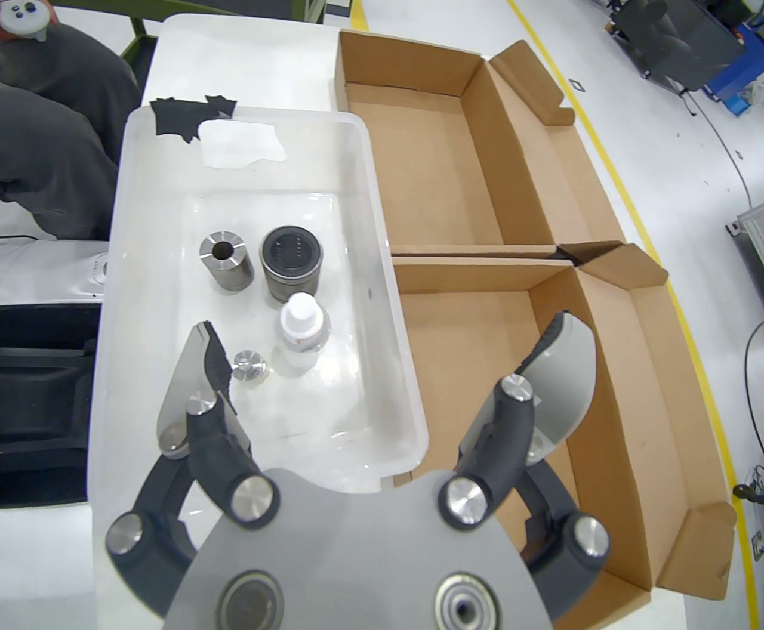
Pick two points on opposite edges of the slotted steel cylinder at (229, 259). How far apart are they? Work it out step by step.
Actual size ≈ 3.7 cm
Opposite edges: (210, 273), (246, 248)
Size in the image = √((246 - 210)² + (273 - 248)²) = 44 px
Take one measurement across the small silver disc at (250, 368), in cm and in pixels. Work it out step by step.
Actual size ≈ 2.5 cm
Opposite edges: (247, 382), (254, 350)
Size in the image = √((254 - 247)² + (382 - 350)²) = 33 px
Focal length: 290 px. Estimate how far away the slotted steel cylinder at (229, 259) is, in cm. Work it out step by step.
Depth = focal length · actual size / size in the image = 290 · 3.7 / 44 = 24.4 cm
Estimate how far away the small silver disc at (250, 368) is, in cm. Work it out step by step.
Depth = focal length · actual size / size in the image = 290 · 2.5 / 33 = 22.0 cm
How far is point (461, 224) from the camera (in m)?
0.37
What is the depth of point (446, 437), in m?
0.28
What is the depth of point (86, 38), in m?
0.41
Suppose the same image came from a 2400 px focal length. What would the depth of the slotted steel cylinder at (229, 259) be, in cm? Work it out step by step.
Depth = focal length · actual size / size in the image = 2400 · 3.7 / 44 = 201.8 cm
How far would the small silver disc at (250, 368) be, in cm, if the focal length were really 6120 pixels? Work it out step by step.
Depth = focal length · actual size / size in the image = 6120 · 2.5 / 33 = 463.6 cm
